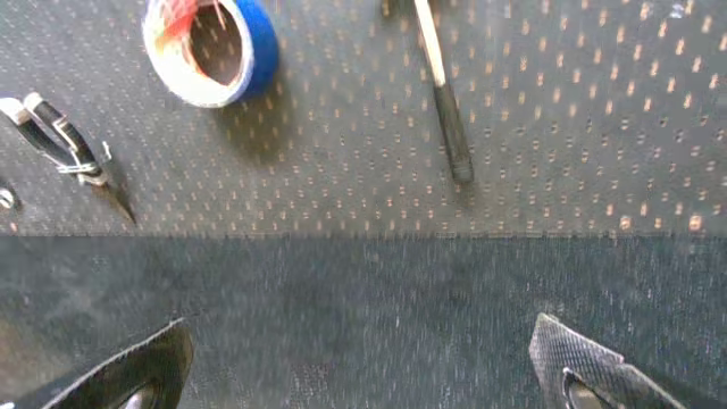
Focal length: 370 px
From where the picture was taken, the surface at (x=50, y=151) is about 38.9 cm away.
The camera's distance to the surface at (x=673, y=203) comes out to 30.4 cm.
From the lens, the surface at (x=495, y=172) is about 32.6 cm away.
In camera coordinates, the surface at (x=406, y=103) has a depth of 31.8 cm.
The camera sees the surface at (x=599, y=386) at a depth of 7.3 cm.
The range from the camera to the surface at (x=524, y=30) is 27.2 cm.
